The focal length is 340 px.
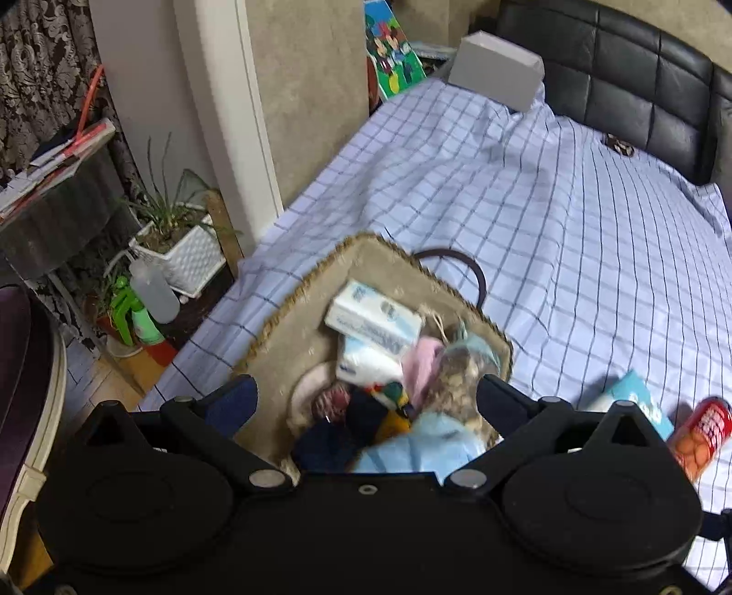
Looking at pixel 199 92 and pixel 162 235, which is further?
pixel 162 235

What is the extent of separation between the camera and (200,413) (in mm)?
90

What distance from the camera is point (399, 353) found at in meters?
0.26

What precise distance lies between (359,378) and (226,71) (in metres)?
0.39

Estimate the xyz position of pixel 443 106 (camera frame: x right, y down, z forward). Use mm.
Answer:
(158, -405, 632)

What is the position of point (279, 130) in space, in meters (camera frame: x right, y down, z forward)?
(-0.137, -0.259, 0.471)

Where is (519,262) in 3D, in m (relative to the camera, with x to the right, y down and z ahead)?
(0.189, -0.045, 0.398)

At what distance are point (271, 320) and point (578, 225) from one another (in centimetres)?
49.3

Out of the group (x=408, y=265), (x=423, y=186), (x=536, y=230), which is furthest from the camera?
(x=423, y=186)

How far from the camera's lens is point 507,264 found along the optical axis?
1.308 ft

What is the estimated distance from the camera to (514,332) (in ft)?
1.16

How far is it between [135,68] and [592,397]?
825 millimetres

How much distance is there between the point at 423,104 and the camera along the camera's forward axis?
2.126ft

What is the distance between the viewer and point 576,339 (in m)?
0.37

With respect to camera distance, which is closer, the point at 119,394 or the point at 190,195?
the point at 190,195

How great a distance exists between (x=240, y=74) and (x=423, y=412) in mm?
432

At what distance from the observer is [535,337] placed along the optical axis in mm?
362

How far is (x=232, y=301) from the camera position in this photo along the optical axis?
0.43 metres

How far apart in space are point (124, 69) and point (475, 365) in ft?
2.32

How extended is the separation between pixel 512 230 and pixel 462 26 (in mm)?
1067

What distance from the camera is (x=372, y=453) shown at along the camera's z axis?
0.568 feet

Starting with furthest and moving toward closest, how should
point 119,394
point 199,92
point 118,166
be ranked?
point 119,394, point 118,166, point 199,92
